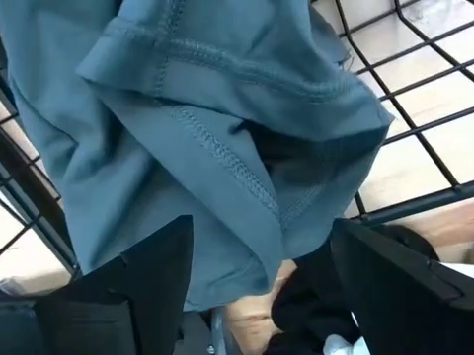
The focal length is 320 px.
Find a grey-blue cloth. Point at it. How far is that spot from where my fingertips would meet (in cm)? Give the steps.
Where the fingertips would meet: at (263, 236), depth ≈ 11.0 cm
Grey-blue cloth: at (212, 128), depth ≈ 11.7 cm
Forward = object depth - fingertip depth = 11.7 - 11.0 = 0.7 cm
Right of the fingertips ≈ -1.8 cm
Down from the fingertips ≈ -3.8 cm
Total distance = √(forward² + right² + down²) = √(0.7² + (-1.8)² + (-3.8)²) = 4.3 cm
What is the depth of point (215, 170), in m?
0.116
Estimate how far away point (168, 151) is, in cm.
11.5
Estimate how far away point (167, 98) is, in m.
0.116
